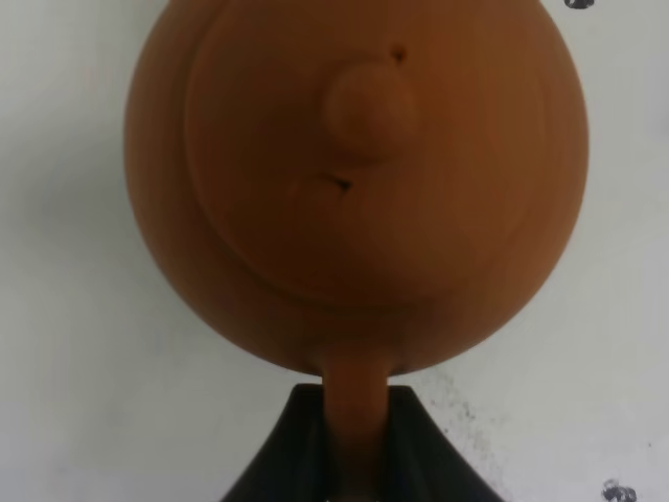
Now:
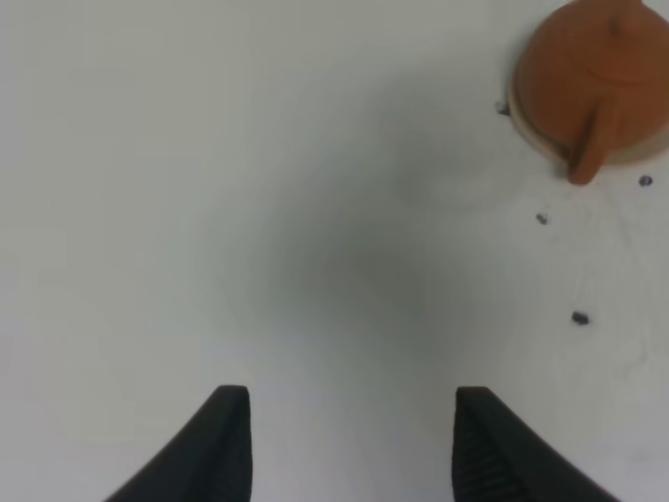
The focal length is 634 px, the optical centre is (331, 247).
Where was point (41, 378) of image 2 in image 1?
out of view
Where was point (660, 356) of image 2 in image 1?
out of view
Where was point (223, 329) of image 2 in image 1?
out of view
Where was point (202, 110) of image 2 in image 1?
out of view
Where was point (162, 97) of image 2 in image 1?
out of view
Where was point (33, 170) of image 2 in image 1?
out of view
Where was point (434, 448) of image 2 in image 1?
out of view
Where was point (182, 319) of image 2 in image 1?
out of view
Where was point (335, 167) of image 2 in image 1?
out of view
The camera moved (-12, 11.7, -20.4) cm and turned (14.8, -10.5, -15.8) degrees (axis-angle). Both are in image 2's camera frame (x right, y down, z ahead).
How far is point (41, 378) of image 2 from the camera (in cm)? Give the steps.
In image 1: out of view, so can't triangulate
Depth ≈ 36.9 cm
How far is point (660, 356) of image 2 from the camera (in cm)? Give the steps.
In image 1: out of view, so can't triangulate
Depth ≈ 32.8 cm
